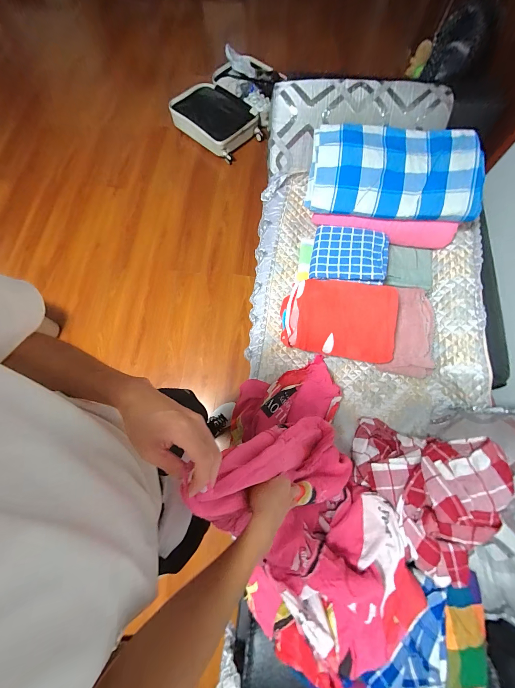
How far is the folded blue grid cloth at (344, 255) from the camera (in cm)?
100.5
